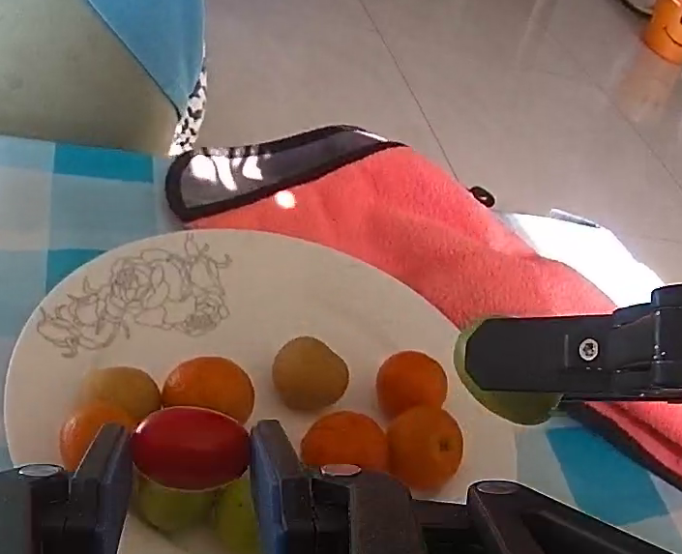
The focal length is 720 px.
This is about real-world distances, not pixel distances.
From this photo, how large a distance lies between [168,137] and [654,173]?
4.495 ft

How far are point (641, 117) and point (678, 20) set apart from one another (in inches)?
26.82

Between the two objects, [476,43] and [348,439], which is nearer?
[348,439]

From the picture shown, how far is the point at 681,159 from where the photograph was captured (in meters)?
1.630

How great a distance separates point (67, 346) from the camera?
0.893 feet

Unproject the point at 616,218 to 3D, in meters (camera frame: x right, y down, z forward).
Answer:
(0.523, -0.105, 1.289)

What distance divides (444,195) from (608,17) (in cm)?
235.5

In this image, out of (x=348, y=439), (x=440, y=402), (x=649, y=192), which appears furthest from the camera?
(x=649, y=192)

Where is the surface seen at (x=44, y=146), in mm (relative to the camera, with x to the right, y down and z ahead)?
(-163, -74, 374)

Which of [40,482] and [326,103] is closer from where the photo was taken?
[40,482]

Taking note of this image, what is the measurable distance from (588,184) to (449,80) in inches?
14.32

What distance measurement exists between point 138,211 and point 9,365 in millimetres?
125

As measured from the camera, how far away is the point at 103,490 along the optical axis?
0.351 feet

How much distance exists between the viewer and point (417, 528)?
0.090m

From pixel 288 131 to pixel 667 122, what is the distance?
119.3 cm

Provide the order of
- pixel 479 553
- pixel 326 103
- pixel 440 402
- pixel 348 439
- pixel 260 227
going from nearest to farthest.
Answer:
pixel 479 553 → pixel 348 439 → pixel 440 402 → pixel 260 227 → pixel 326 103

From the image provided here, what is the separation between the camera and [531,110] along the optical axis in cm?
150.5

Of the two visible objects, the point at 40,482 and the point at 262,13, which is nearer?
the point at 40,482

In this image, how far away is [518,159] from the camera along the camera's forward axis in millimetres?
1315

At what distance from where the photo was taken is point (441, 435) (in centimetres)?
27.0

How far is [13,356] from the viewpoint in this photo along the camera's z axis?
255 millimetres

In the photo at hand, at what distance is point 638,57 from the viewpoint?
213.3 centimetres

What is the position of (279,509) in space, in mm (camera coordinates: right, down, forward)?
(-8, 35, 104)
